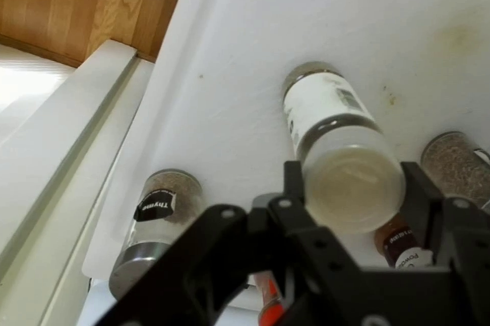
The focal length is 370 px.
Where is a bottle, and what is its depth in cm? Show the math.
Location: (353, 176)
Endpoints: (296, 156), (384, 136)
Apparent size = sqrt((384 - 296)^2 + (156 - 136)^2) = 90 px
Physical size ≈ 4.0 cm
Depth = focal length * physical size / apparent size = 370 * 4.0 / 90 = 16.4 cm
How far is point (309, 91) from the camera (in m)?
0.209
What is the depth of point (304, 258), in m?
0.091
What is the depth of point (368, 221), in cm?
16.2
